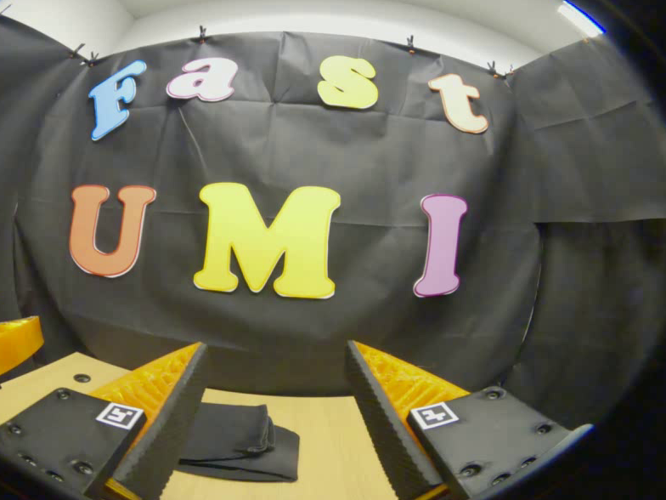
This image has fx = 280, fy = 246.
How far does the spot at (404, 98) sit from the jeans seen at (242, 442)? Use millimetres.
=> ~1125 mm
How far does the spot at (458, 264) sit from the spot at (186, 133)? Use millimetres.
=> ~897 mm
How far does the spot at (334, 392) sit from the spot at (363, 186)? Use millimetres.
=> ~672 mm
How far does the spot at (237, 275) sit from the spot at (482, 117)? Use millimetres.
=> ~1037 mm
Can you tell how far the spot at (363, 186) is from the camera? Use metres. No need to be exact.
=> ~0.70 m
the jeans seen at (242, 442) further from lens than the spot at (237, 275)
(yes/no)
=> No
